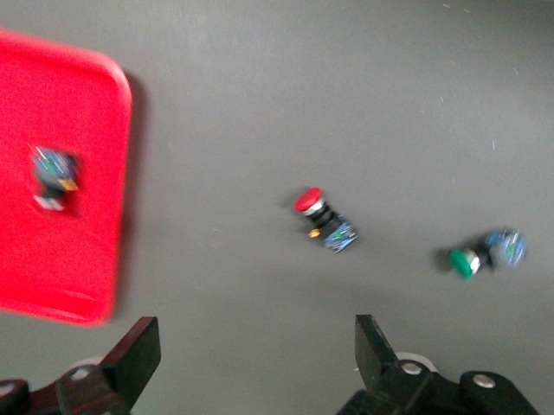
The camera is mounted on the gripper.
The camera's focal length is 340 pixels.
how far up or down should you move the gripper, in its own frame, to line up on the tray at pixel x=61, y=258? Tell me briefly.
The gripper should go 1 inch down.
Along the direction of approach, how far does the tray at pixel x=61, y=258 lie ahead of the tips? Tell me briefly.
The tray at pixel x=61, y=258 is 11 inches ahead.
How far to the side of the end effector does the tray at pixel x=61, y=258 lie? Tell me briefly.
From here, 11 inches left.
